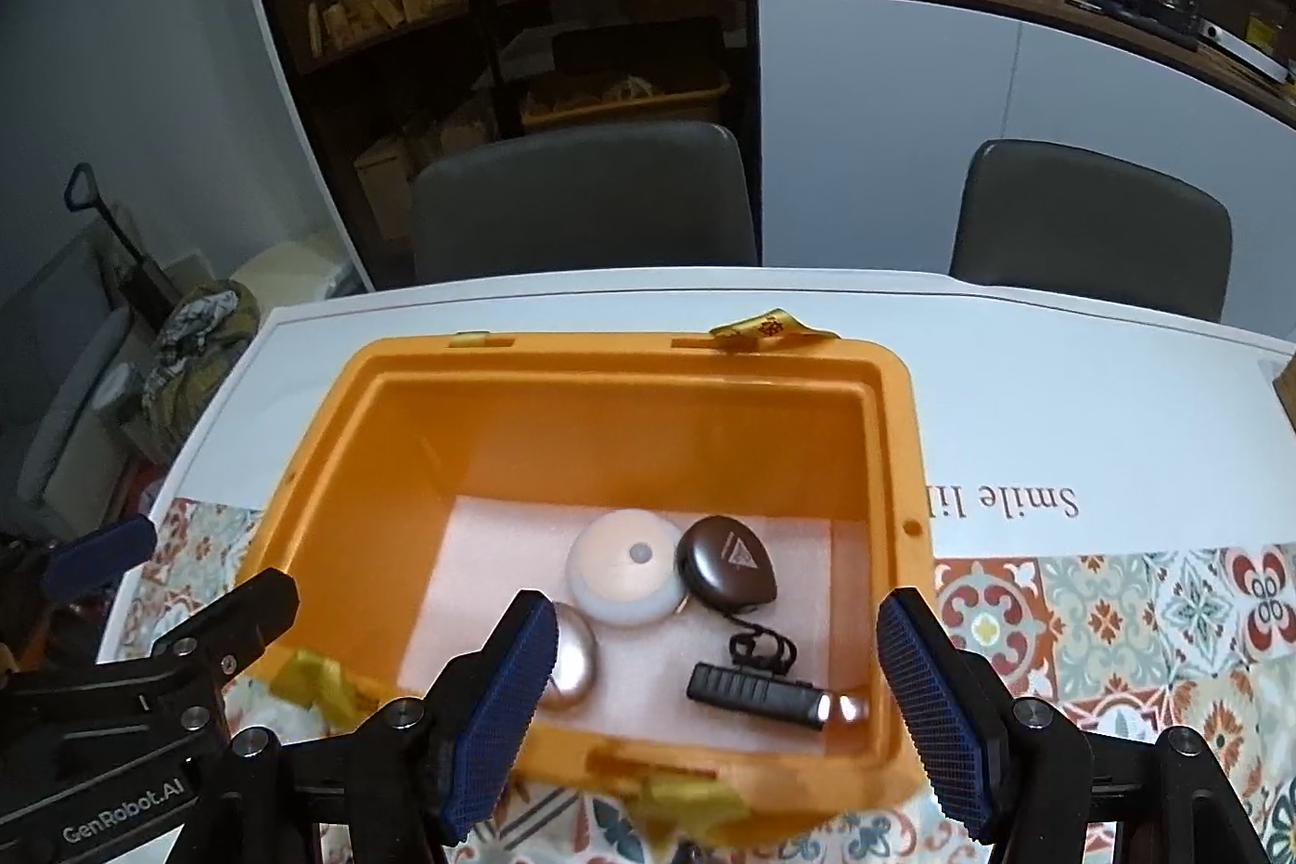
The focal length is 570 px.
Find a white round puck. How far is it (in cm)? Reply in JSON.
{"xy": [627, 561], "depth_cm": 30.2}
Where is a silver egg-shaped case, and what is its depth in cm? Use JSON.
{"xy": [574, 659], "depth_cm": 27.9}
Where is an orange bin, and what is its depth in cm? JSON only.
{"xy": [616, 353], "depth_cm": 26.0}
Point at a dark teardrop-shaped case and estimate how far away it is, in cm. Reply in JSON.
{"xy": [727, 563], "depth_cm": 29.4}
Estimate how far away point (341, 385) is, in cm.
26.3
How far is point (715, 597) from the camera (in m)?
0.288
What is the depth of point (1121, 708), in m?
0.266
